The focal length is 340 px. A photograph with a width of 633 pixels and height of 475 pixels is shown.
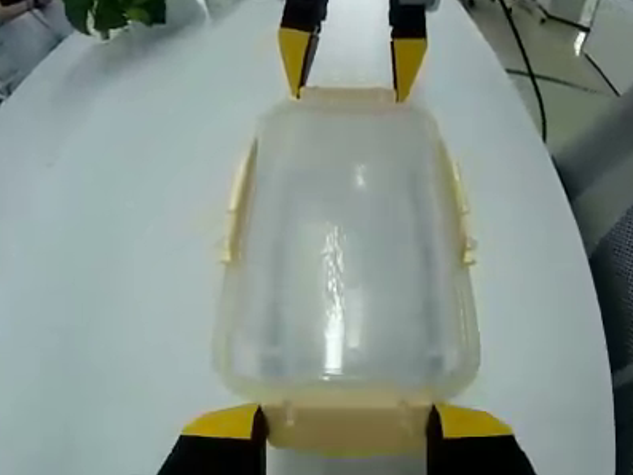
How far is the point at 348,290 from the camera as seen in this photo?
190mm

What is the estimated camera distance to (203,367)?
0.671ft

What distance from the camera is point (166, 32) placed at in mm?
524

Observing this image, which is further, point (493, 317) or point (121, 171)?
point (121, 171)

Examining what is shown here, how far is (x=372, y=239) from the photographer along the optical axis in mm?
203

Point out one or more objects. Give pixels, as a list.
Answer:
- yellow side latch (463, 206)
- white table (69, 215)
- clear plastic food container (346, 260)

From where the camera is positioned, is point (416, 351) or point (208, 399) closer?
point (416, 351)

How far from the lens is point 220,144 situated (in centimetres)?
31.3

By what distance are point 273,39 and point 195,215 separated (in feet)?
1.027

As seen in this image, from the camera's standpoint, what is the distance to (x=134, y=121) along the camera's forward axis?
1.193 feet

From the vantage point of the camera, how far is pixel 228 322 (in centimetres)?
19.5

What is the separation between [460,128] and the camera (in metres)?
0.294

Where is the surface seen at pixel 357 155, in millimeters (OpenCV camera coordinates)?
(28, -58, 232)

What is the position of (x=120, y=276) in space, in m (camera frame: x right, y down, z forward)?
(-0.166, 0.031, 0.249)

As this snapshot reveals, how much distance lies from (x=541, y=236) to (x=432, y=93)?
194mm

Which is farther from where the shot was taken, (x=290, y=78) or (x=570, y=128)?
(x=570, y=128)

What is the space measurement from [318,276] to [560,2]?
399.0cm

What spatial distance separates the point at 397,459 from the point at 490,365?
0.083 metres
